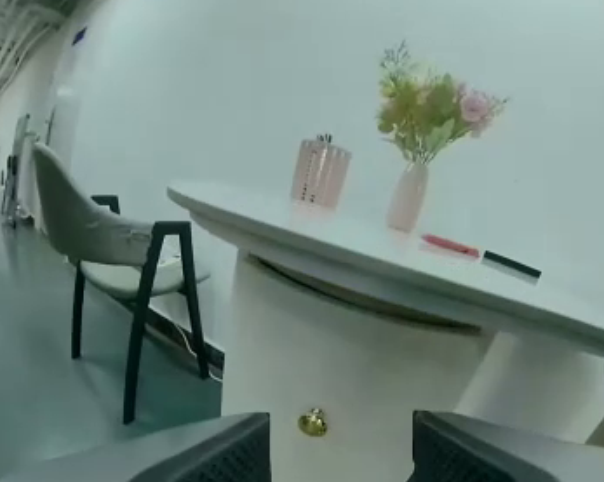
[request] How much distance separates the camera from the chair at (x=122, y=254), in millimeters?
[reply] I'd say 625 mm.
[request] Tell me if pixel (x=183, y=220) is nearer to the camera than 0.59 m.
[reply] no
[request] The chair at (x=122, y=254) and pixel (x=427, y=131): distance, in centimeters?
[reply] Estimated: 73.0 cm.
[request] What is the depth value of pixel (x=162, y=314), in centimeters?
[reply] It's about 120.9 cm away.
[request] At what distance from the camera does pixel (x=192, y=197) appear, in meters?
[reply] Around 0.174 m.
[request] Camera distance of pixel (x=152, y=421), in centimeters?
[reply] It's roughly 71.3 cm from the lens.
